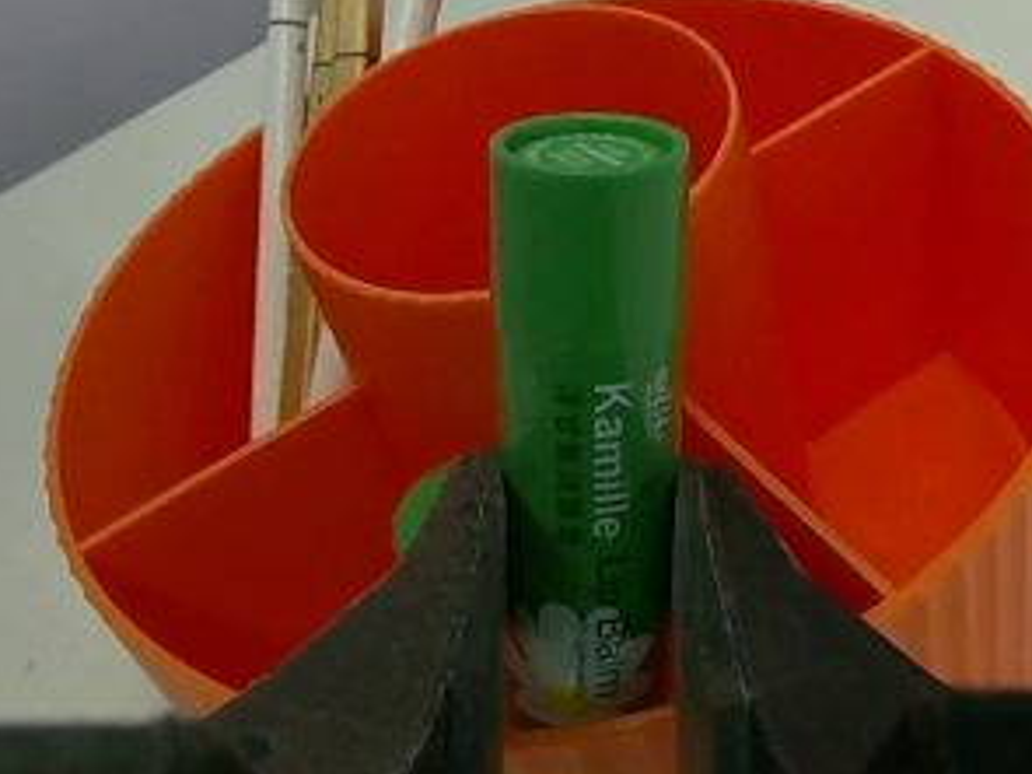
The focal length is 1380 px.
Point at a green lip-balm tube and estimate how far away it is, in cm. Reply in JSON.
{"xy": [592, 187], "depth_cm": 11.9}
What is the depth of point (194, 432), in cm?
22.5
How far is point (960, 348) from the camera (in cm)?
24.5
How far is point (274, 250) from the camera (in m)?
0.232
